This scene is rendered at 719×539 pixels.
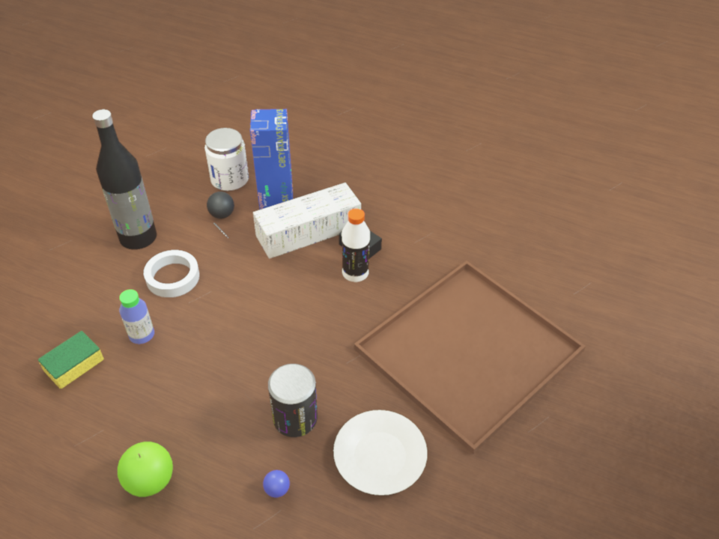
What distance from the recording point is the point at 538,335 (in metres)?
1.338

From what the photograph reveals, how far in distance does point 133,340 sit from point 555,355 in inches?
29.79

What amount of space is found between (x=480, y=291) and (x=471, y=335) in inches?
4.35

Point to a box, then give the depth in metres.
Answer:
(304, 220), 1.441 metres

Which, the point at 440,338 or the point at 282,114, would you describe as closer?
the point at 440,338

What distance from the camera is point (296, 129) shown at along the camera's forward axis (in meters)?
1.751

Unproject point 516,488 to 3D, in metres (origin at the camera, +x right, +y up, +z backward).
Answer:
(0.245, -0.342, -1.139)

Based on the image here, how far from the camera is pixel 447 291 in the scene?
140.7 cm

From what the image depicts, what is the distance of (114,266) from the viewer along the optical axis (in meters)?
1.445

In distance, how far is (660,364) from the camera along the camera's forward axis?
130.0 centimetres

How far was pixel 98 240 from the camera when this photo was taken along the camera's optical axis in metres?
1.492

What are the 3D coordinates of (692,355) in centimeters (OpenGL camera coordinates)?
(60.0, -15.4, -131.6)

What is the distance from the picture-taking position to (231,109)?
1.801m

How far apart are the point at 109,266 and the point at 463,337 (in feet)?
2.315

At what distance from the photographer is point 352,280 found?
4.668 ft

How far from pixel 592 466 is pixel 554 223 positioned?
1.836 feet

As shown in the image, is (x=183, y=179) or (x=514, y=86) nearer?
(x=183, y=179)

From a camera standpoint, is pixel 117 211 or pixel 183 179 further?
pixel 183 179
